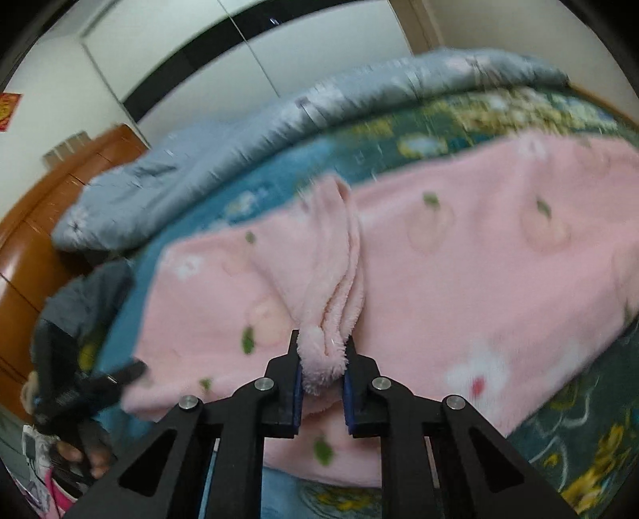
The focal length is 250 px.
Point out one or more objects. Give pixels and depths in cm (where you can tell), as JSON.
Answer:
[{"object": "pink garment", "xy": [459, 288], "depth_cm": 12.4}, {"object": "brown wooden headboard", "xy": [48, 208]}]

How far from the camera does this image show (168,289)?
8.75 inches

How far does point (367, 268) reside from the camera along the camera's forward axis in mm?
167

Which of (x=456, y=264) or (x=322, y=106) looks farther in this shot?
(x=322, y=106)

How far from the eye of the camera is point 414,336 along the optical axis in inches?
4.82

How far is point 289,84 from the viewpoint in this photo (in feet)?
4.232

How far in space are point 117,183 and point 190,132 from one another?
1.902 ft

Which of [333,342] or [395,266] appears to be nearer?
[333,342]

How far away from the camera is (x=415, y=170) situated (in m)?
0.198

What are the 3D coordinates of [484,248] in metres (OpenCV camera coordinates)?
(0.105, -0.016, 0.128)

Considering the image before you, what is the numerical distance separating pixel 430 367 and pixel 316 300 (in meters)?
0.068

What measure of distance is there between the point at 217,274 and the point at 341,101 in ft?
1.505

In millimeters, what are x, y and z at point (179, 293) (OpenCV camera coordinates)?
(-134, 18, 210)

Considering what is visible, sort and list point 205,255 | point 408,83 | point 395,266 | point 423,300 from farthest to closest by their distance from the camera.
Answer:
point 408,83
point 205,255
point 395,266
point 423,300

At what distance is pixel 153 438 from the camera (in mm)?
48

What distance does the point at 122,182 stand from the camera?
689 mm

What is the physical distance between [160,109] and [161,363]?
6.428 ft

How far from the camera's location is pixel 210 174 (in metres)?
0.536
